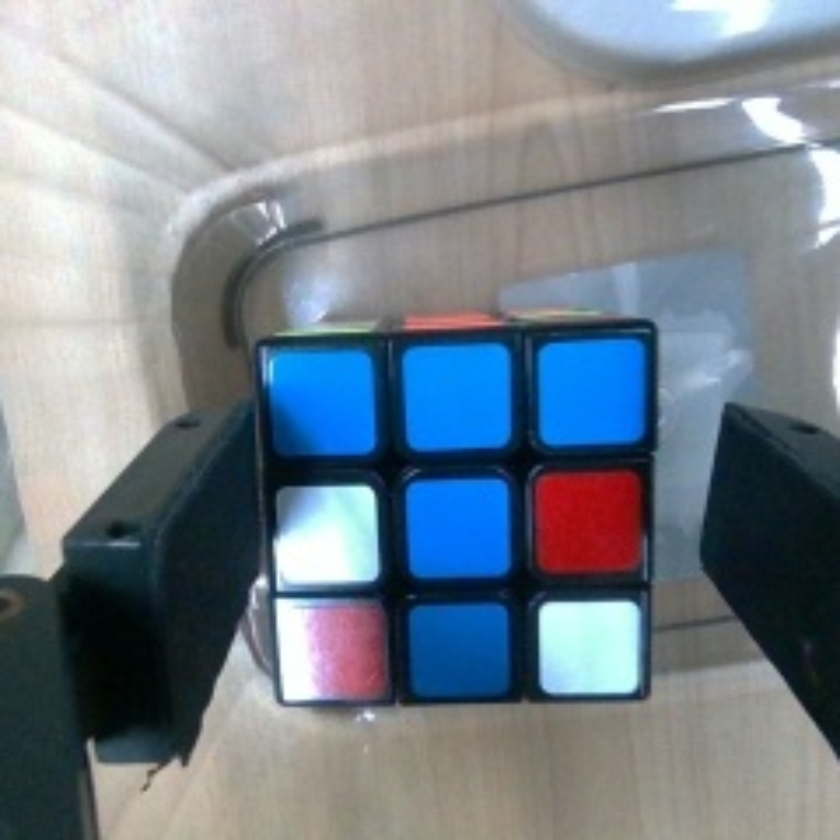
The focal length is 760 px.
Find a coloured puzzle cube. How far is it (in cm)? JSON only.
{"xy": [456, 439], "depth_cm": 8.9}
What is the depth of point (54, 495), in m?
0.175
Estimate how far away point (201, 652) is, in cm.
7.5
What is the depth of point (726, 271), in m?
0.160
